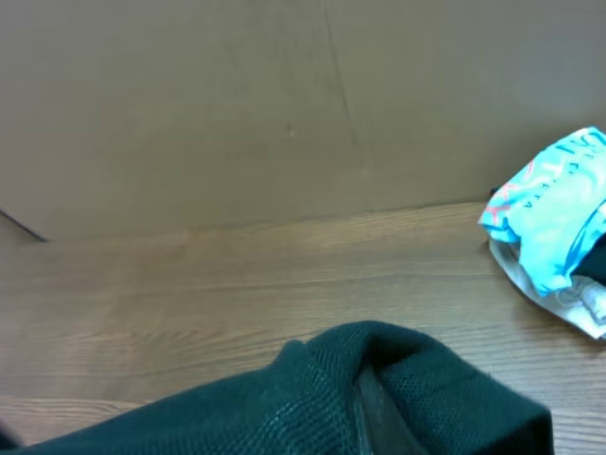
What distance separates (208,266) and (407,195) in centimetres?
41.6

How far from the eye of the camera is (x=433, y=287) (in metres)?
0.646

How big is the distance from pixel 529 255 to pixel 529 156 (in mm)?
233

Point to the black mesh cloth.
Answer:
[379, 392]

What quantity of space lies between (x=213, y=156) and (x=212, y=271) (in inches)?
9.11

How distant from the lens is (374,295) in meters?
0.672

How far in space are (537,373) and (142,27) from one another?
0.695m

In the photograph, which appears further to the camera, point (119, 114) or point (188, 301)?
point (188, 301)

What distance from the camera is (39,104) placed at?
2.300 feet

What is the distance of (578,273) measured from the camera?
472mm

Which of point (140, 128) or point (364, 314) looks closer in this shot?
point (364, 314)

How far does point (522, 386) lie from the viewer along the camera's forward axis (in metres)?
0.507

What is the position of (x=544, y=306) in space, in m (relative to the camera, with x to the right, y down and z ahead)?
(0.339, 0.111, 0.543)

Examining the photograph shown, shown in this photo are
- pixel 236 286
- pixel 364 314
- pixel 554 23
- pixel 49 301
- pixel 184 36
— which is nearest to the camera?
pixel 554 23

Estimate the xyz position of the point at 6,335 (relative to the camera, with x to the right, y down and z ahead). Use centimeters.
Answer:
(-60.3, 22.1, 88.8)

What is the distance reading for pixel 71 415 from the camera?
2.309ft

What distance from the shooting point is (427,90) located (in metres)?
0.576

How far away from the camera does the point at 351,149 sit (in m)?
0.685
